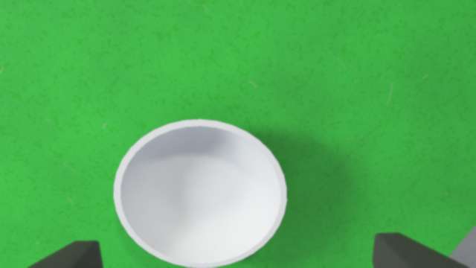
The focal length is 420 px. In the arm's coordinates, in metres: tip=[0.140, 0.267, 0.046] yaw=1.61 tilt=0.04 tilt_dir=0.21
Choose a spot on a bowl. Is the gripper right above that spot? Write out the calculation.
Bowl: at (200, 193)
Where the gripper would land: (233, 128)
Gap right in the image ≈ -0.018 m
Gap up in the image ≈ -0.043 m
Image right, in the arm's axes = (cos(yaw), sin(yaw)) = (cos(1.61), sin(1.61)) = (-0.039, 0.999)
Image up, in the arm's axes = (-sin(yaw), cos(yaw)) = (-0.999, -0.039)
Move = gap right · image right + gap up · image up = -0.018 · (-0.039, 0.999) + (-0.043) · (-0.999, -0.039) = (0.044, -0.016) m
Goal = tip + move = (0.140, 0.267) + (0.044, -0.016) = (0.184, 0.251) m
Distance to move = √(0.044² + (-0.016)²) = 0.047 m
Lined up (within 0.02 m)? 0.047 ≥ 0.02, so no
